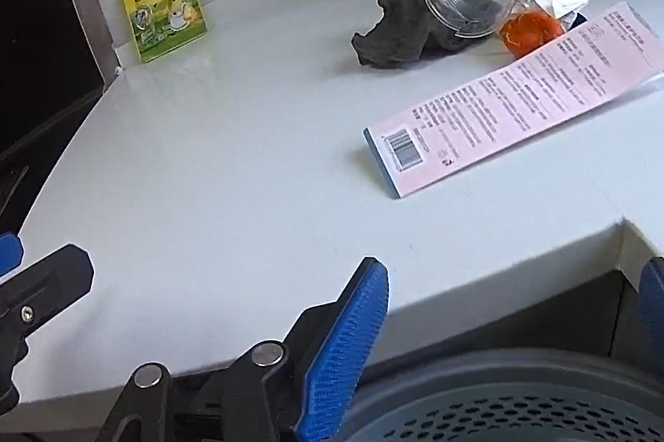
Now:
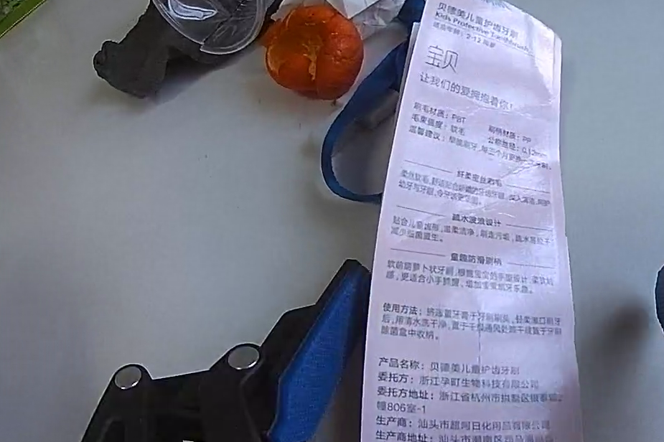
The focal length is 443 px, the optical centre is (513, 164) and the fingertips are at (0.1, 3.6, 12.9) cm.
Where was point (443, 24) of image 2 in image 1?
[611, 26]
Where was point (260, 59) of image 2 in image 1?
[496, 45]
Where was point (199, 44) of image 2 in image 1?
[455, 30]
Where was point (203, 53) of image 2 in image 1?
[456, 38]
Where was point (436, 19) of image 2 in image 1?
[607, 23]
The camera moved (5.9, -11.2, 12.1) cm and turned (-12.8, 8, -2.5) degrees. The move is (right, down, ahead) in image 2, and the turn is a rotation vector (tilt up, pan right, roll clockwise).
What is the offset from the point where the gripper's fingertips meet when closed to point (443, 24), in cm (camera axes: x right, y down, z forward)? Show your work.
Same point in image 1: (611, 26)
Lens distortion: too large to triangulate
Depth by eye: about 14.6 cm
Right of the camera: about -2.4 cm
Down from the camera: about -4.8 cm
Offset = (right, down, depth) - fingertips = (-2.4, -4.8, 14.6) - (0.1, 3.6, 12.9) = (-2.5, -8.4, 1.7) cm
Between the fingers? no
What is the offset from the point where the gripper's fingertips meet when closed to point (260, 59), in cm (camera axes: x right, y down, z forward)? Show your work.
Same point in image 1: (496, 45)
Lens distortion: too large to triangulate
Depth by eye: about 18.3 cm
Right of the camera: about -12.1 cm
Down from the camera: about -5.0 cm
Offset = (right, down, depth) - fingertips = (-12.1, -5.0, 18.3) - (0.1, 3.6, 12.9) = (-12.2, -8.6, 5.4) cm
Between the fingers? no
